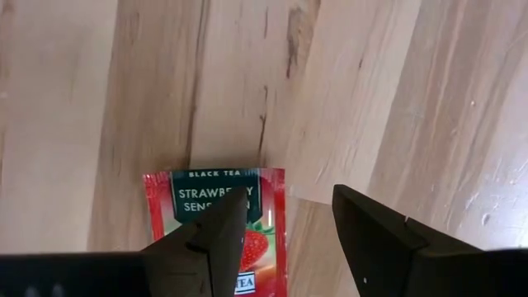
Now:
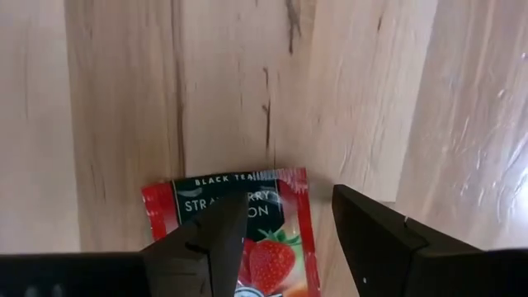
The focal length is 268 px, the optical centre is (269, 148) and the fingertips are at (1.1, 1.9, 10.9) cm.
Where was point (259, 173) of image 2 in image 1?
[247, 171]
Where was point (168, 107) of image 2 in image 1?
[183, 107]
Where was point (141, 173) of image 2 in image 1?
[152, 158]
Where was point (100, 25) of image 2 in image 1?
[141, 34]
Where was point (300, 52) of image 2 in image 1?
[295, 78]
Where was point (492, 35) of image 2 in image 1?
[448, 85]
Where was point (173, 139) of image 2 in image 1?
[184, 132]
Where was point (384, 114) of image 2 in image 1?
[357, 136]
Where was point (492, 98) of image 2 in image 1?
[447, 135]
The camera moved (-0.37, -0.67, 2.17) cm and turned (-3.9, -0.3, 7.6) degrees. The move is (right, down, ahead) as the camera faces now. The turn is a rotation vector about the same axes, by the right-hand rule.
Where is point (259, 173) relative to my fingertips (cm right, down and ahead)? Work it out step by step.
Same point in image 1: (247, 171)
Lens distortion: small
Without the rotation = (247, 171) rotated by (3.9, 0.3, -7.6) degrees = (251, 155)
Shift in y = 155 - 173 = -18 px
Pixels from centre = 155 - 148 = 7 px
Depth = (focal length * move down - pixels from centre * move ahead) / shift = (268 * (-0.67) - 7 * 2.17) / (-18) = (-179.56 - 15.19) / (-18) = -194.75 / (-18) = 10.8 cm
Right of the camera = (x - centre x) * depth / focal length = (259 - 269) * 10.8 / 268 = -0.4 cm
Down from the camera = (y - centre y) * depth / focal length = (173 - 148) * 10.8 / 268 = 1.0 cm
From the fingertips = (right, down, depth) - fingertips = (-0.4, 1.0, 10.8) - (1.1, 1.9, 10.9) = (-1.5, -0.9, -0.1) cm
Between the fingers? yes
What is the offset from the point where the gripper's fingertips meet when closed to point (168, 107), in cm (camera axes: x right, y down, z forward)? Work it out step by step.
Same point in image 1: (183, 107)
Lens distortion: small
Without the rotation = (183, 107) rotated by (3.9, 0.3, -7.6) degrees = (178, 100)
Shift in x = 178 - 168 = 10 px
Pixels from centre = 178 - 269 = -91 px
Depth = (focal length * move right - pixels from centre * move ahead) / shift = (268 * (-0.37) - (-91) * 2.17) / 10 = (-99.16 - (-197.47)) / 10 = 98.31 / 10 = 9.8 cm
Right of the camera = (x - centre x) * depth / focal length = (168 - 269) * 9.8 / 268 = -3.7 cm
Down from the camera = (y - centre y) * depth / focal length = (107 - 148) * 9.8 / 268 = -1.5 cm
From the fingertips = (right, down, depth) - fingertips = (-3.7, -1.5, 9.8) - (1.1, 1.9, 10.9) = (-4.8, -3.4, -1.1) cm
Between the fingers? no
